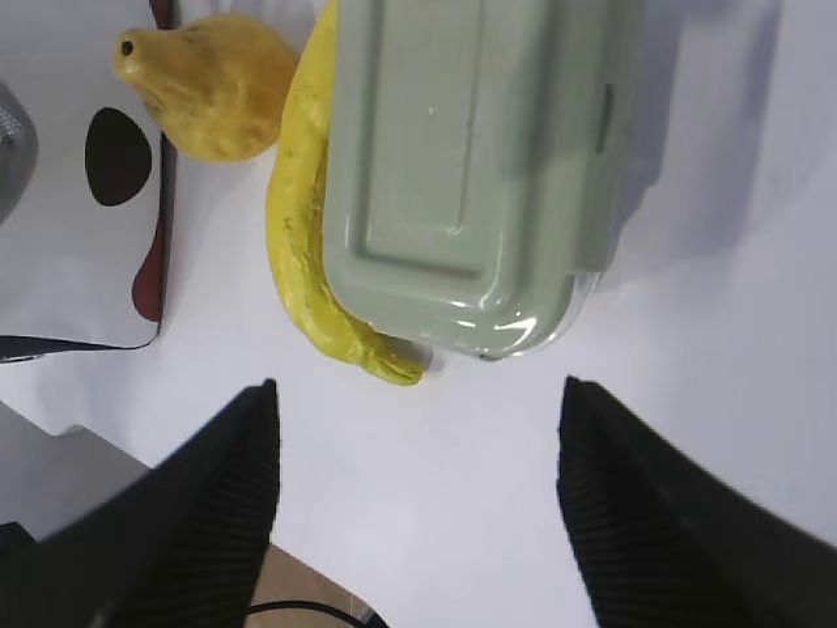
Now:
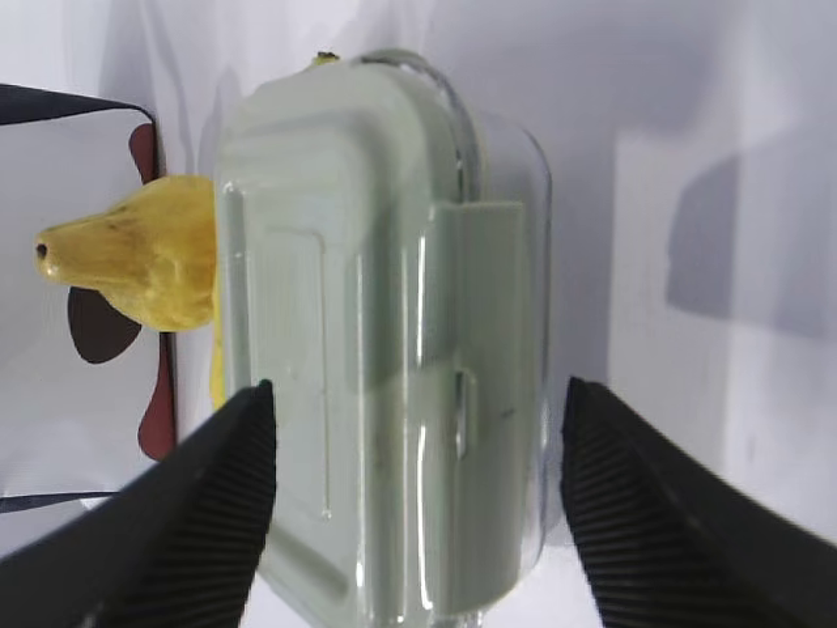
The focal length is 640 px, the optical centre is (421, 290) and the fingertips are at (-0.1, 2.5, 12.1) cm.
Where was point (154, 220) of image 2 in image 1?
[226, 41]
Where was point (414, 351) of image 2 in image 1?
[575, 66]
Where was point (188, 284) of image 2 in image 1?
[247, 108]
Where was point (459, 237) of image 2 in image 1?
out of view
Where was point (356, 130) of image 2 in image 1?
out of view
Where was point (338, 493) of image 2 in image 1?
[474, 206]
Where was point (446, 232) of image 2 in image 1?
out of view
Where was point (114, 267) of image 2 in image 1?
[188, 77]
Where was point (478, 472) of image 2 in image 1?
[609, 166]
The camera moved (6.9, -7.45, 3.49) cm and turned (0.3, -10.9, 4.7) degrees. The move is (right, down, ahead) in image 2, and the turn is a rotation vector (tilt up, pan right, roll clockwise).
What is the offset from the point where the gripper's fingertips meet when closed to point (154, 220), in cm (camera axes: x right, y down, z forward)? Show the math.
In image 1: (226, 41)
Lens distortion: small
With the camera's turn undone = (226, 41) rotated by (-0.3, 10.9, -4.7) degrees = (335, 66)
Shift in x = 335 - 154 = 181 px
Pixels from centre = 335 - 421 = -86 px
Depth = (focal length * move right - pixels from centre * move ahead) / shift = (640 * 6.9 - (-86) * 3.49) / 181 = (4416 - (-300.14)) / 181 = 4716.14 / 181 = 26.1 cm
Right of the camera = (x - centre x) * depth / focal length = (154 - 421) * 26.1 / 640 = -10.9 cm
Down from the camera = (y - centre y) * depth / focal length = (220 - 290) * 26.1 / 640 = -2.9 cm
Offset = (right, down, depth) - fingertips = (-10.9, -2.9, 26.1) - (-0.1, 2.5, 12.1) = (-10.8, -5.4, 14.0) cm
Between the fingers? no
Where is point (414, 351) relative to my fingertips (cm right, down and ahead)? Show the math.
In image 1: (575, 66)
Lens distortion: small
With the camera's turn undone = (575, 66) rotated by (-0.3, 10.9, -4.7) degrees = (690, 38)
Shift in y = 38 - 351 = -313 px
Pixels from centre = 38 - 290 = -252 px
Depth = (focal length * move down - pixels from centre * move ahead) / shift = (640 * (-7.45) - (-252) * 3.49) / (-313) = (-4768 - (-879.48)) / (-313) = -3888.52 / (-313) = 12.4 cm
Right of the camera = (x - centre x) * depth / focal length = (414 - 421) * 12.4 / 640 = -0.1 cm
Down from the camera = (y - centre y) * depth / focal length = (351 - 290) * 12.4 / 640 = 1.2 cm
Offset = (right, down, depth) - fingertips = (-0.1, 1.2, 12.4) - (-0.1, 2.5, 12.1) = (0.0, -1.3, 0.3) cm
Between the fingers? maybe
